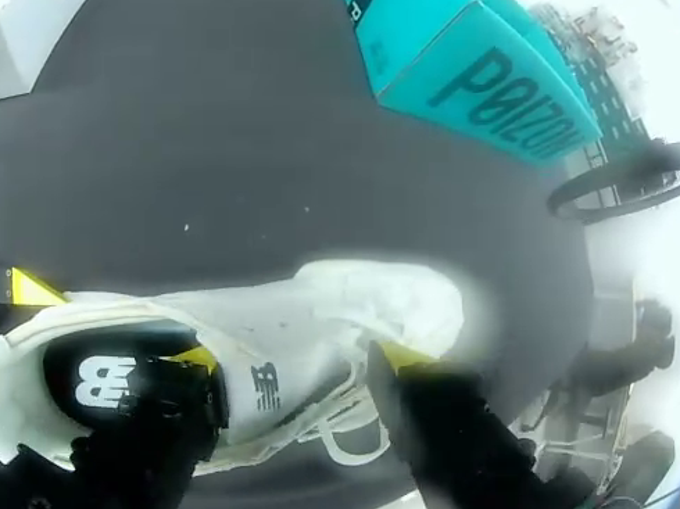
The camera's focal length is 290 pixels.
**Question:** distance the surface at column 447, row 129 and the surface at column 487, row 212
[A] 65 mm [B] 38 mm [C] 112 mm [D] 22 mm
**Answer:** [C]

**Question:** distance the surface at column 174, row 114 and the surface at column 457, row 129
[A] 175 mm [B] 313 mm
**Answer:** [B]

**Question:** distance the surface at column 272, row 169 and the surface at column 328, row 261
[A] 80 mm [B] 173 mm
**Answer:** [A]

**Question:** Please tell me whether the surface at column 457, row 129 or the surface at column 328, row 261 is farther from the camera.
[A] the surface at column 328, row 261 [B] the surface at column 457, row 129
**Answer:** [B]

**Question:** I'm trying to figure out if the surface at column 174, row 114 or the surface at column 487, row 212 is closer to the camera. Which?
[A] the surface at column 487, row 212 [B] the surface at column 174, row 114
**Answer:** [B]

